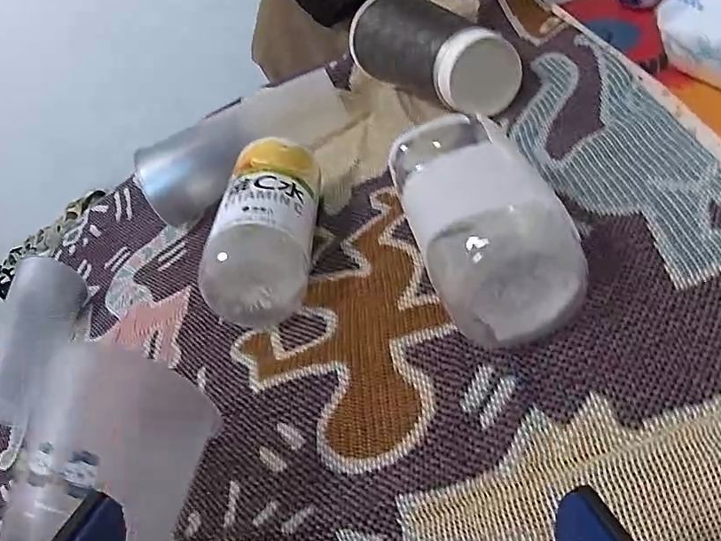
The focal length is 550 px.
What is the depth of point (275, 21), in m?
0.957
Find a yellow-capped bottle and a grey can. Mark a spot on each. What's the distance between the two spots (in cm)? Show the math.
Yellow-capped bottle: at (263, 243), depth ≈ 29.6 cm
Grey can: at (432, 52), depth ≈ 33.2 cm
Gap across the image ≈ 17.6 cm
Depth gap = 33.2 - 29.6 = 3.6 cm
Distance = √(gap across the image² + depth gap²) = √(17.6² + 3.6²) = 18.0 cm
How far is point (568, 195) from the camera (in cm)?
26.6
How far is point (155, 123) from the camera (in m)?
1.778
